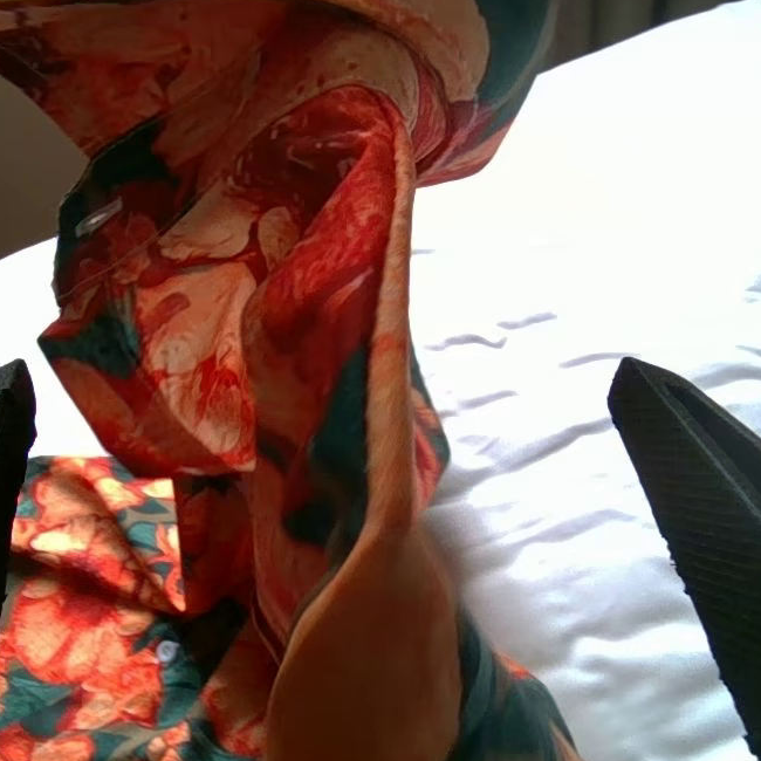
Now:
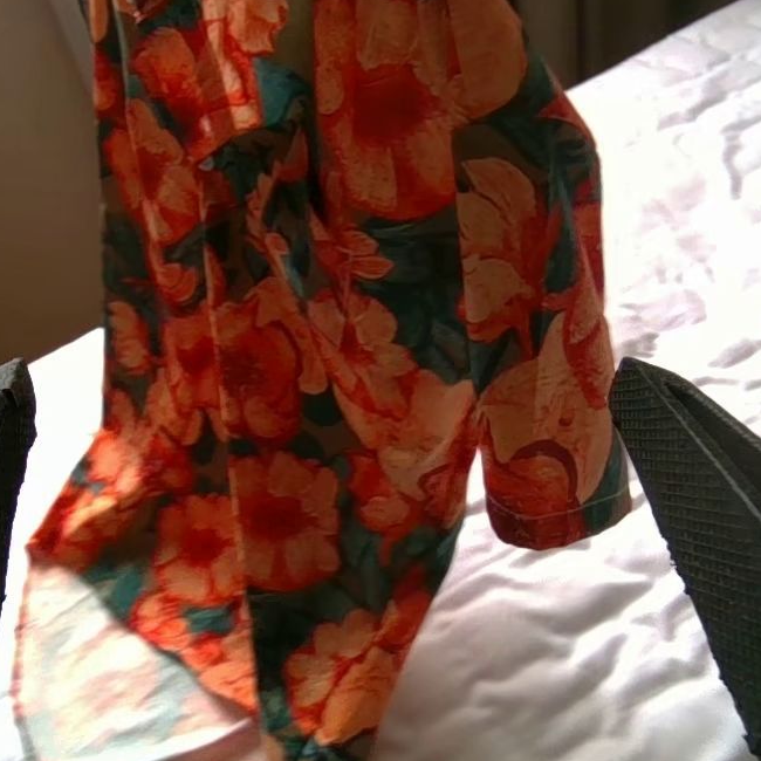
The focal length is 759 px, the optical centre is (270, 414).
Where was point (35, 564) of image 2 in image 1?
hidden
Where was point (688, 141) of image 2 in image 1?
out of view
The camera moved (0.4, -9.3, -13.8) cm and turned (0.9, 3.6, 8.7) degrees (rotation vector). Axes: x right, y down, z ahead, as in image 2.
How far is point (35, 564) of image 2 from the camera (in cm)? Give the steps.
Same point in image 1: hidden, so can't triangulate
Depth by eye ≈ 73.2 cm
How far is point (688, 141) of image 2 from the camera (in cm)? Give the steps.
Same point in image 1: out of view, so can't triangulate
Depth by eye ≈ 88.2 cm
